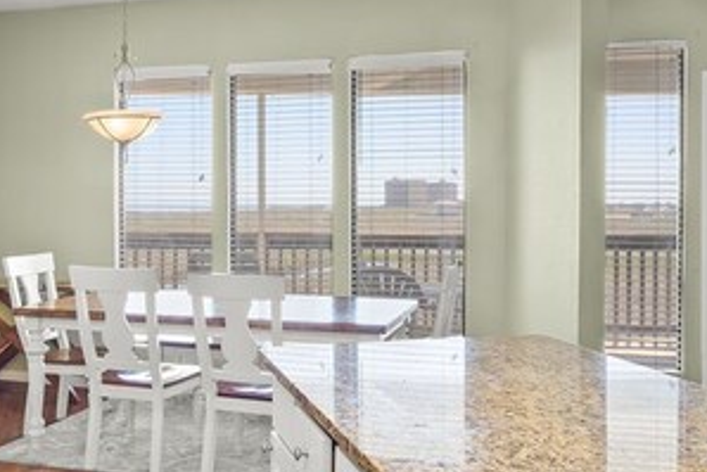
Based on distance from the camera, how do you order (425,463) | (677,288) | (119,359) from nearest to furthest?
1. (425,463)
2. (119,359)
3. (677,288)

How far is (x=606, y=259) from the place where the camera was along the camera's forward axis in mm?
4515

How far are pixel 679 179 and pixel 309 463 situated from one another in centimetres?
365

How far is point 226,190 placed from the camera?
17.1 feet

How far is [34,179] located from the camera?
5393 millimetres

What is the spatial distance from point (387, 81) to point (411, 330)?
1.63m

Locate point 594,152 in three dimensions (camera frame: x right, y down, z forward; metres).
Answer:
(1.23, -0.43, 4.13)

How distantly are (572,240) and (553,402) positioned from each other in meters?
2.67

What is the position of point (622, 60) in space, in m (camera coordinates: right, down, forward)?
(1.54, -1.02, 4.60)

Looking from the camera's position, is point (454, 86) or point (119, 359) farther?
point (454, 86)

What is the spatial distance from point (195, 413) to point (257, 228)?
1.34 metres

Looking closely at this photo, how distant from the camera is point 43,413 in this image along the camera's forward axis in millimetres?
4476

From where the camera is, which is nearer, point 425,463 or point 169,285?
point 425,463

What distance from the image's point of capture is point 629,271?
468cm

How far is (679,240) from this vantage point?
15.1ft

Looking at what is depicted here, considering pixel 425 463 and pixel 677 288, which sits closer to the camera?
pixel 425 463

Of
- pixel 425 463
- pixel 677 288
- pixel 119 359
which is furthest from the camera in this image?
pixel 677 288

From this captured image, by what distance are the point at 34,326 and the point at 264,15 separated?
257cm

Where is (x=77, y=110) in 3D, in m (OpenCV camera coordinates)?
(-1.98, -0.90, 5.35)

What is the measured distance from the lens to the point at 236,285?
333cm

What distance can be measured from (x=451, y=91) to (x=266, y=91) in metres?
1.23

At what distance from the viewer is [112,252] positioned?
17.5 ft

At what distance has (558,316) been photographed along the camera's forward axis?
14.2ft
